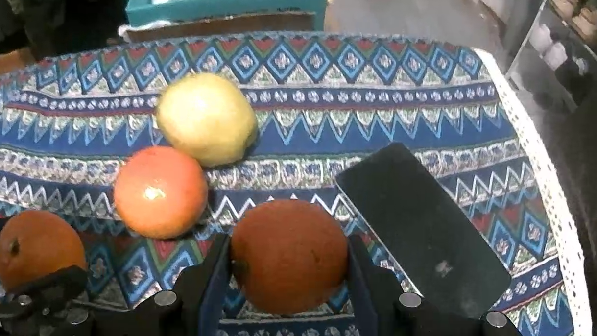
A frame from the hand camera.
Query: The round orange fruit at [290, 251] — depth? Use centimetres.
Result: 10 cm
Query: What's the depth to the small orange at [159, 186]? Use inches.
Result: 7 in
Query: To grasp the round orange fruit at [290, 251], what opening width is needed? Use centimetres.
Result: 4 cm
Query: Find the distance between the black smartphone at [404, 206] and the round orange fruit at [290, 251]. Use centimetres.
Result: 15 cm
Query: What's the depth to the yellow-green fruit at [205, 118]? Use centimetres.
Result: 20 cm
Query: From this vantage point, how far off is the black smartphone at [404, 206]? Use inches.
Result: 9 in
